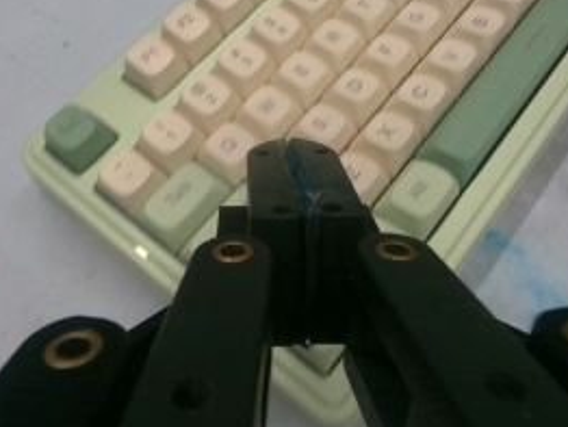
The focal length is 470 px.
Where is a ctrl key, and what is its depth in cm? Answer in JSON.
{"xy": [81, 137], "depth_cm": 15.5}
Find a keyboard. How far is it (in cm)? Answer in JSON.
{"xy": [412, 57], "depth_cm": 16.2}
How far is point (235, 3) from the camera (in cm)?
17.5
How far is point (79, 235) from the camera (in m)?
0.182
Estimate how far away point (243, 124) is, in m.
0.157
